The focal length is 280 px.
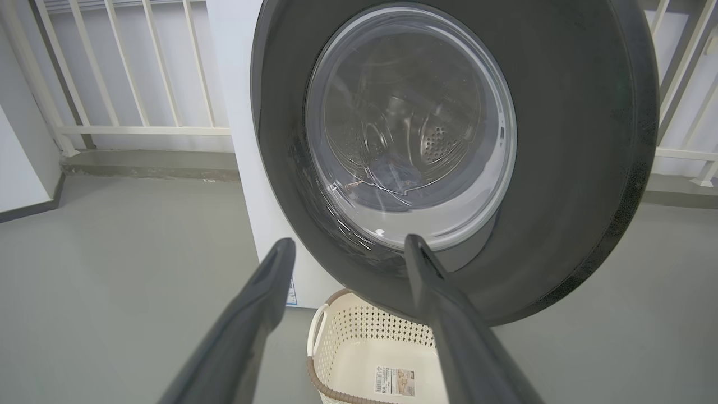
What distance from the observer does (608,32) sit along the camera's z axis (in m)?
0.165

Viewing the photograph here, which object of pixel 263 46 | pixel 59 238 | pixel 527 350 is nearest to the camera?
pixel 263 46

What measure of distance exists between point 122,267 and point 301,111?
0.799 meters

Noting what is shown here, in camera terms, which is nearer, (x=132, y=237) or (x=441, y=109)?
(x=441, y=109)

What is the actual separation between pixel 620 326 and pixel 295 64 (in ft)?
2.927

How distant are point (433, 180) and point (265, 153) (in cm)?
28.8

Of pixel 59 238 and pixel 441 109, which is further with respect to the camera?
pixel 59 238

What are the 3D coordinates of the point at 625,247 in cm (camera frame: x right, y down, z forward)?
(89.8, 16.6, 87.8)

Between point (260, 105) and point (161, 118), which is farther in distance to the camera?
point (161, 118)

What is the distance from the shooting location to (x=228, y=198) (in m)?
1.191

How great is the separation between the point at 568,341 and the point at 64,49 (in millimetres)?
2065

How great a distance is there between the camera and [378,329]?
1.901ft

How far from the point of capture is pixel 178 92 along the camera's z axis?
1.179m

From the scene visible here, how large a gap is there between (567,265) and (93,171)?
1936mm

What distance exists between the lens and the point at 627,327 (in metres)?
0.605

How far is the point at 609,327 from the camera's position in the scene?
0.607 m

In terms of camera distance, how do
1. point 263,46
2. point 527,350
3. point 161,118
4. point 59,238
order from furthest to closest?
1. point 161,118
2. point 59,238
3. point 527,350
4. point 263,46

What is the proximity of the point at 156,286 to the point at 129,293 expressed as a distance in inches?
2.51

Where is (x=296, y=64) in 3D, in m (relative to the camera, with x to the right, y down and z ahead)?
(-0.090, -0.192, 0.384)

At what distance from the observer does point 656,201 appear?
3.822ft

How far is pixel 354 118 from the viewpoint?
454 millimetres

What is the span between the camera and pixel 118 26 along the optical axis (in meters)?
1.032

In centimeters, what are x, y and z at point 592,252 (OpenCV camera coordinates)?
(19.3, 4.5, 21.8)
